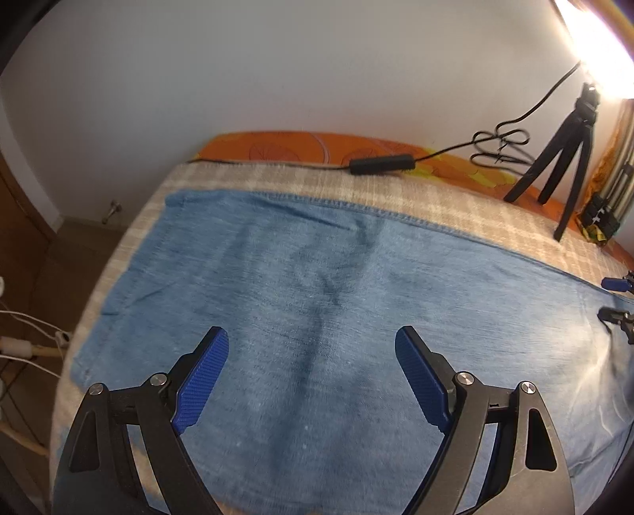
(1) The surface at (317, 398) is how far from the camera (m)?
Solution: 0.123
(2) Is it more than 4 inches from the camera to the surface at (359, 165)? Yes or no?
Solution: yes
